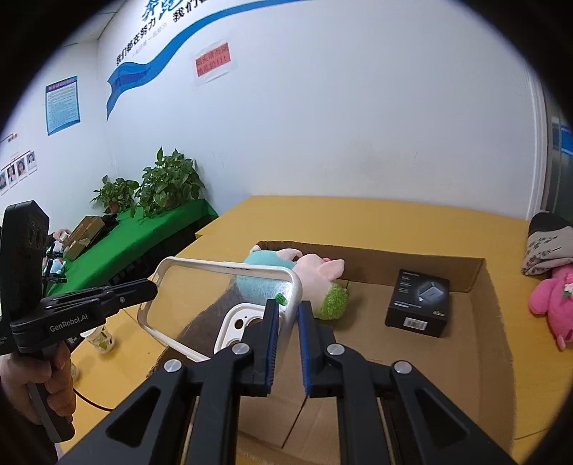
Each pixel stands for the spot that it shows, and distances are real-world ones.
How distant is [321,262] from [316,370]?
285 mm

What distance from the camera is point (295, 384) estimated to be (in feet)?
0.86

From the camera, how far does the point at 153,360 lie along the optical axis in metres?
0.32

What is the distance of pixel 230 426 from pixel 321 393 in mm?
35

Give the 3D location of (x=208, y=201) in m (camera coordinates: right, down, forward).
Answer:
(-0.471, -0.276, 1.240)

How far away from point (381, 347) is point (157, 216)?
1281 mm

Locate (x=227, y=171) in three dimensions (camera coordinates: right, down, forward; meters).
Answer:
(-0.310, -0.391, 1.061)

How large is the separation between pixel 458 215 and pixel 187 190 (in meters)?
1.25

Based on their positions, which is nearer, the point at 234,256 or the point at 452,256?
the point at 452,256

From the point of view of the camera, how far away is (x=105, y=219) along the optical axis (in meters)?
1.15

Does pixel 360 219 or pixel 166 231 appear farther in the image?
pixel 166 231

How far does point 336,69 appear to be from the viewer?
591mm

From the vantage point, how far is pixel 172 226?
1066mm

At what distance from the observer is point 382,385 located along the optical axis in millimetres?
61

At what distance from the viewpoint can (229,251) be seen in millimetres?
629

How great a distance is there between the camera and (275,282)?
0.441 feet

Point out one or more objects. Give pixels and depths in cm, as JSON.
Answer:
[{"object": "plush toy", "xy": [308, 275], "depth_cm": 33.0}, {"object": "black box", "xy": [417, 302], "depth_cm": 28.8}]

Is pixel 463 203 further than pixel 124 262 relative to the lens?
No
